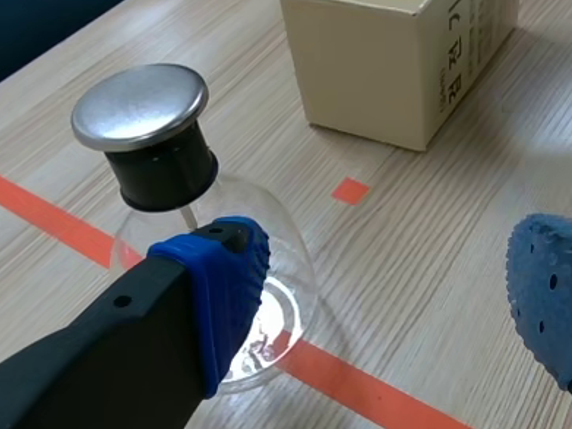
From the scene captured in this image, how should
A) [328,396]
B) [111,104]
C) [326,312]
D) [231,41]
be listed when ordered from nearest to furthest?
[111,104] < [328,396] < [326,312] < [231,41]

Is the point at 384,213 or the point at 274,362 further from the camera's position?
the point at 384,213

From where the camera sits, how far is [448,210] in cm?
34.2

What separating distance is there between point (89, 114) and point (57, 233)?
8.42 inches

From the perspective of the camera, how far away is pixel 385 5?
319mm

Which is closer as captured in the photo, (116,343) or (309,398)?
(116,343)

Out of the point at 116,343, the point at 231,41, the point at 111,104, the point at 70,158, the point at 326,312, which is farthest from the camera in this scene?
the point at 231,41

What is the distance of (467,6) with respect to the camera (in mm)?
357

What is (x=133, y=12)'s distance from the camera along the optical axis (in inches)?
23.80

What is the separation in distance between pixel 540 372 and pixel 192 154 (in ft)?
0.617

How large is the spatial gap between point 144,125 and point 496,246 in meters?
0.208

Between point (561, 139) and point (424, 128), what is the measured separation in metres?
0.090

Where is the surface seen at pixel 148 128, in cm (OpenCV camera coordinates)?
(-4.6, -2.9, 20.0)

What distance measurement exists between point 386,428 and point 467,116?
0.227m

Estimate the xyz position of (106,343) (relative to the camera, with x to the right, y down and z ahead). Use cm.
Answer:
(-2.5, 1.8, 8.4)

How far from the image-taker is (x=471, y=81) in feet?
1.330

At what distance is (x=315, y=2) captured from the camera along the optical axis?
1.126 feet

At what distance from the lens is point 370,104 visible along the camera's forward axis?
14.71 inches

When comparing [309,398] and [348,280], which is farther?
[348,280]

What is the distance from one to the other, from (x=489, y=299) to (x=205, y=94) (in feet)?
0.597

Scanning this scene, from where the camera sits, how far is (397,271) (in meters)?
0.320

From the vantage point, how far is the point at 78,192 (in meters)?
0.427

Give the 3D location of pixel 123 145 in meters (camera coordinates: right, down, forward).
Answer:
(-0.054, -0.023, 0.200)
